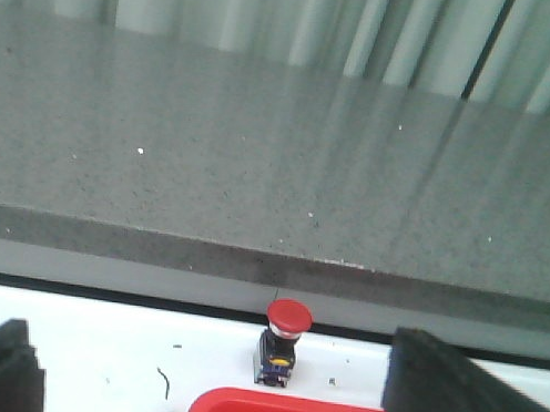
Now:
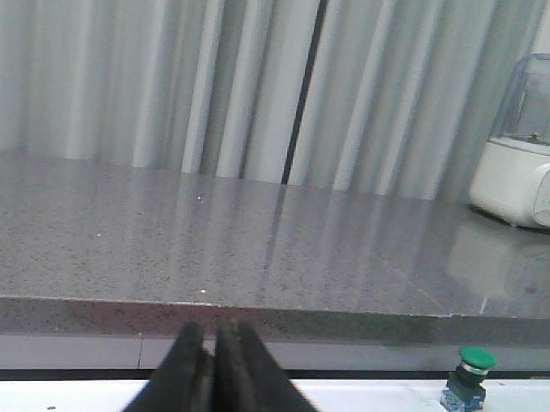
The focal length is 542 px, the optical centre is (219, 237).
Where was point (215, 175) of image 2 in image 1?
[382, 81]
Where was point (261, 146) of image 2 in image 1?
[444, 50]
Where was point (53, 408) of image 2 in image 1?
[179, 346]
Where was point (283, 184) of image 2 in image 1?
[462, 99]
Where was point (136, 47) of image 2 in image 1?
out of view
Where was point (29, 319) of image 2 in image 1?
[164, 254]
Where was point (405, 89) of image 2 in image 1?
out of view
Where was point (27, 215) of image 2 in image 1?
[172, 123]
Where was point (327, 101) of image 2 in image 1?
out of view
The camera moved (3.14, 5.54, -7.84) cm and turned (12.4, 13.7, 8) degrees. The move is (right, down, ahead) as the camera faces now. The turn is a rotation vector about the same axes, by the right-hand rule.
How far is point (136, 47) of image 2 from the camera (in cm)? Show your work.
In image 1: out of view, so can't triangulate
Depth by eye: about 112.2 cm
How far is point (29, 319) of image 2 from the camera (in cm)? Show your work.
In image 1: (164, 254)
Lens distortion: small
Corrected for the turn = (164, 254) rotated by (-12.4, -13.7, -8) degrees = (35, 397)
Shift in y = 397 - 319 = 78 px
Pixels from centre = 397 - 237 = 160 px
Depth = (focal length * move down - pixels from centre * move ahead) / shift = (542 * 5.54 - 160 * (-7.84)) / 78 = (3002.68 - (-1254.4)) / 78 = 4257.08 / 78 = 54.6 cm
